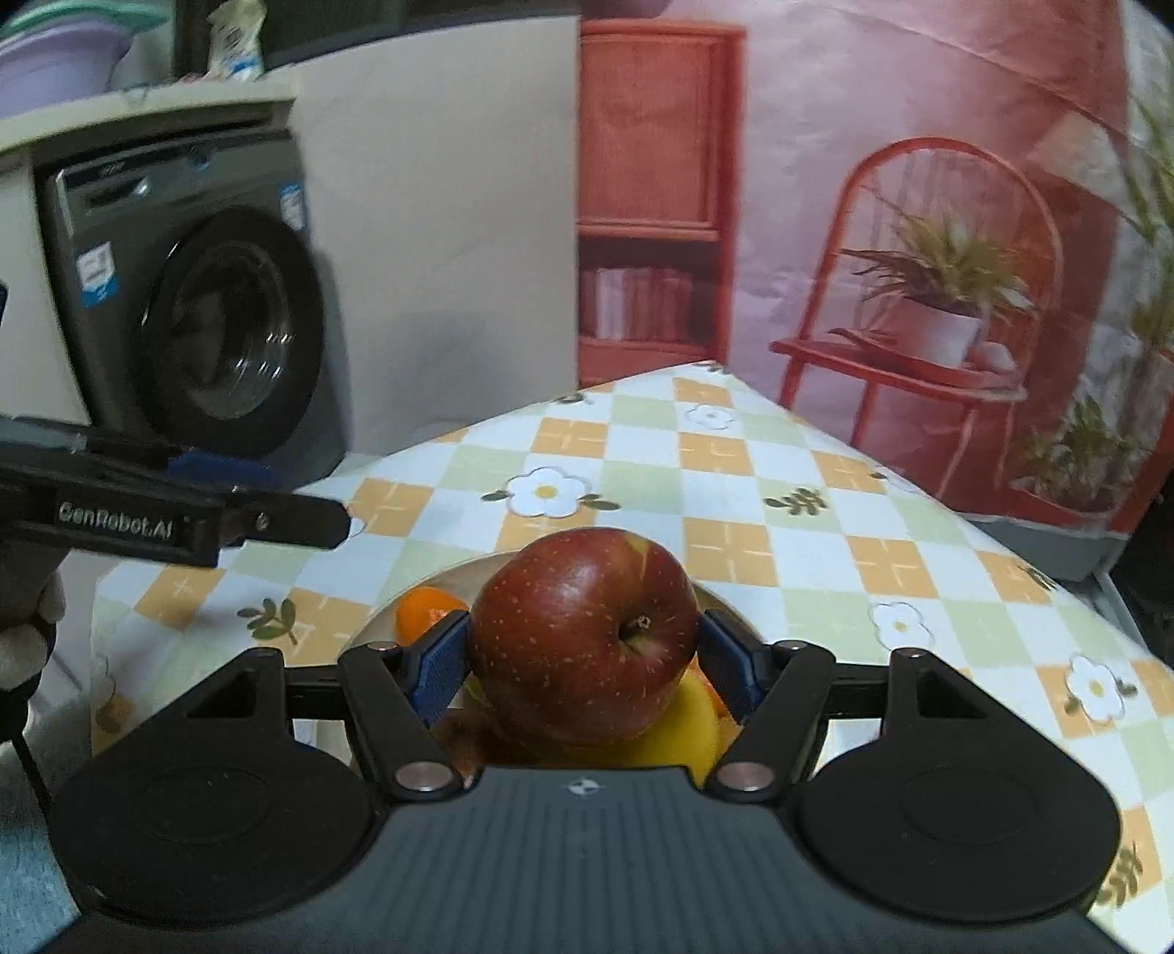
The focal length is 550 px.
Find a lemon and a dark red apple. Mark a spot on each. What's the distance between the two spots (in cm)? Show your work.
Lemon: at (685, 726), depth ~ 15.3 cm
Dark red apple: at (584, 635), depth ~ 11.2 cm
Offset across the image ~ 5.2 cm
Depth offset = 15.3 - 11.2 = 4.1 cm
Straight-line distance = sqrt(offset across the image**2 + depth offset**2) = sqrt(5.2**2 + 4.1**2) = 6.6 cm
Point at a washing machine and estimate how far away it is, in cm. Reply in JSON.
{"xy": [213, 315], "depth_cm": 88.5}
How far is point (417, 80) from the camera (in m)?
0.803
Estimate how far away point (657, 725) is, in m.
0.150
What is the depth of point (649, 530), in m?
0.324
